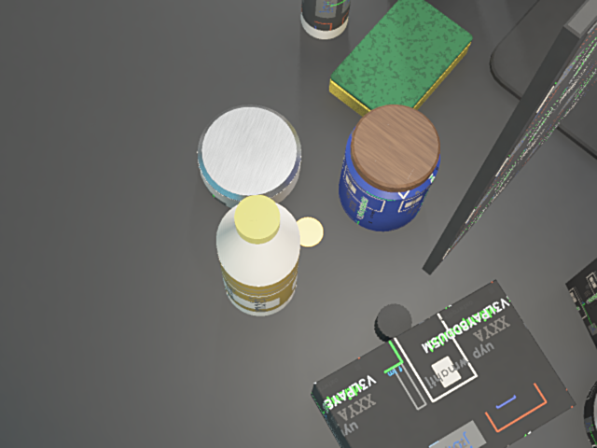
Can you tell how far the box near column 447, row 383 is from the camera, in millimetres? Return JSON.
Answer: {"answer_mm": 717}
Can you tell how far the cap near column 392, row 321 is from the camera, in millimetres? Return JSON.
Answer: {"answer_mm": 773}
Can you tell how far pixel column 441, row 36 is from the camera, in millimetres? Return JSON.
Answer: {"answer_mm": 842}
Can you tell how far the can near column 249, row 155 is from the camera, in millimetres? Return JSON.
Answer: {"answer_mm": 800}
Can you tell how far pixel column 506, row 310 is from the camera, in millimetres? Return JSON.
Answer: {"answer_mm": 734}
Can you tell how far pixel column 507, row 319 is from the camera, in millimetres? Return JSON.
Answer: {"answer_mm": 732}
Would you say the coin near column 310, row 231 is behind pixel column 539, row 84, depth-wise, from the camera's view? Return JSON.
Answer: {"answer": true}
